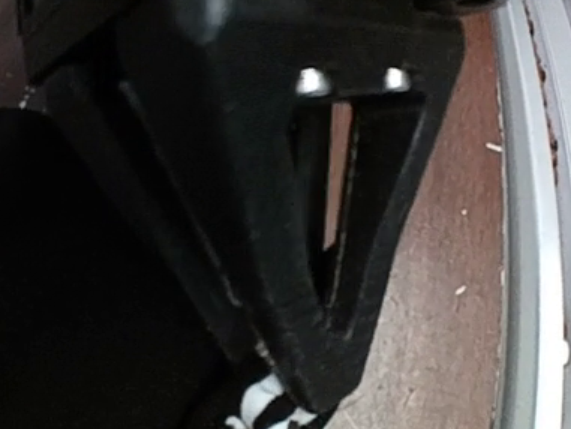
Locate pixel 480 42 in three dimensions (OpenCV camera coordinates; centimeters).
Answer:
(8.3, -7.2, 19.5)

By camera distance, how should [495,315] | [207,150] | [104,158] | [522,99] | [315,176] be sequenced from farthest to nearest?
[522,99] > [495,315] > [315,176] > [104,158] > [207,150]

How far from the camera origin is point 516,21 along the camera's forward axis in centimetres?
21.0

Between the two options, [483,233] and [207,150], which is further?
[483,233]

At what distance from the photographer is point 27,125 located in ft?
0.41

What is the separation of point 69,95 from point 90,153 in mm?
11

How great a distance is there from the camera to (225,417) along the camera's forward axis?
93 millimetres

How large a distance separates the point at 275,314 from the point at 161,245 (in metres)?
0.03

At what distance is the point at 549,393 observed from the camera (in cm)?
12.6

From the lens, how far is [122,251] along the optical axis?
11.5cm

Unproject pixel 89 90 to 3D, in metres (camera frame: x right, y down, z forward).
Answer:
(-0.032, -0.020, 0.077)

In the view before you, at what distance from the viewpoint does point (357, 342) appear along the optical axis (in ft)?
0.31

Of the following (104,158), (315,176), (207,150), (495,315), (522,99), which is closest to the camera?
(207,150)

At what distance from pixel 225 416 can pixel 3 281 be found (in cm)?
6.1

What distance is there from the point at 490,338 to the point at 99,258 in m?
0.11

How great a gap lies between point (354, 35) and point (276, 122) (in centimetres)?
1.8

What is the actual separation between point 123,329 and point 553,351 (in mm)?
120

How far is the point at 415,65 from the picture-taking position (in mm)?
80

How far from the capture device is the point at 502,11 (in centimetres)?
21.2

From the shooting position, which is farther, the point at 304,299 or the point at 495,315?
the point at 495,315

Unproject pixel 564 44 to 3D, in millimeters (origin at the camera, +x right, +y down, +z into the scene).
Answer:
(137, -81, 211)

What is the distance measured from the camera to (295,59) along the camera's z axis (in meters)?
0.06
